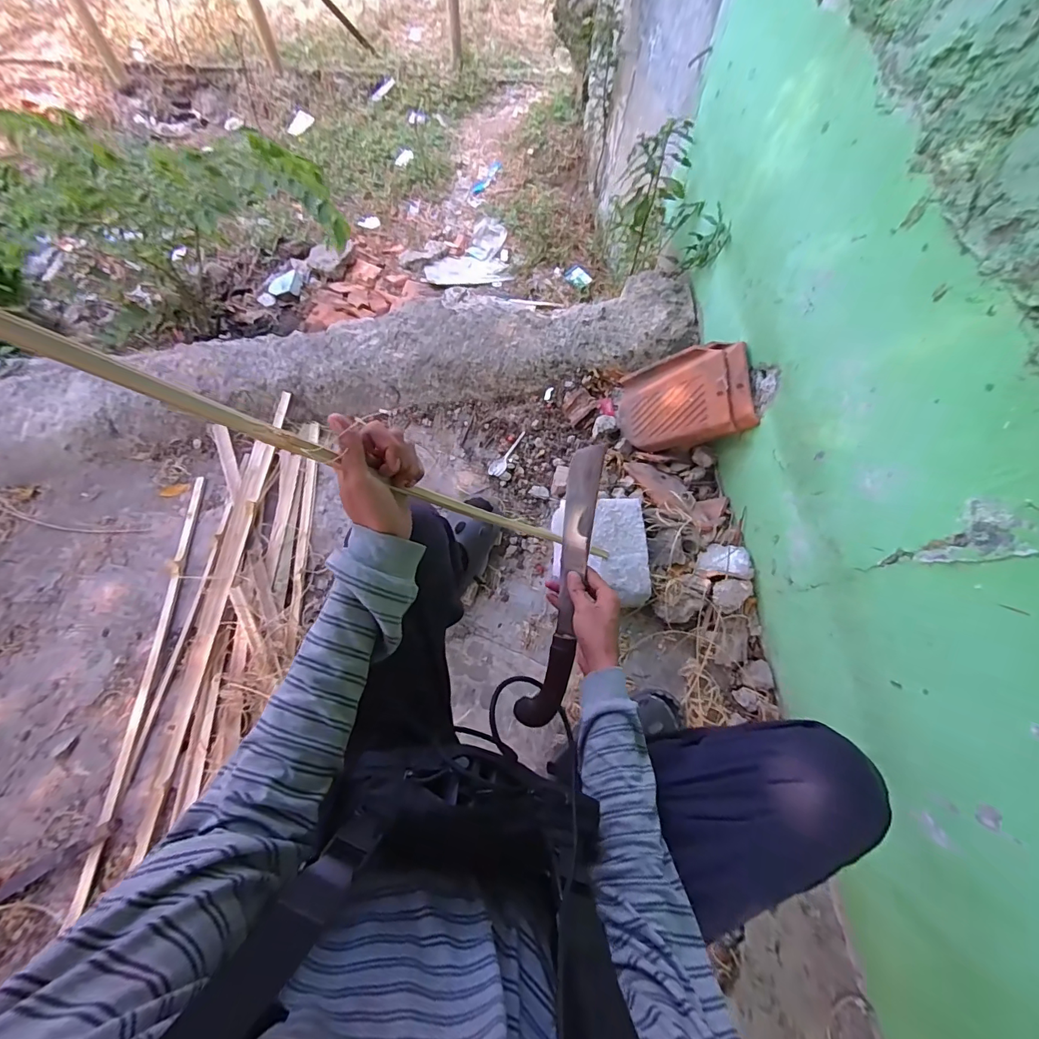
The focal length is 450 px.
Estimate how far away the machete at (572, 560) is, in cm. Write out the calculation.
Endpoints: (599, 444), (533, 727)
Physical span ≈ 41.5 cm
Span in pixels = √((599 − 533)² + (727 − 444)²) = 291 px
Depth = focal length × physical span / span in pixels = 450 × 41.5 / 291 = 64.2 cm
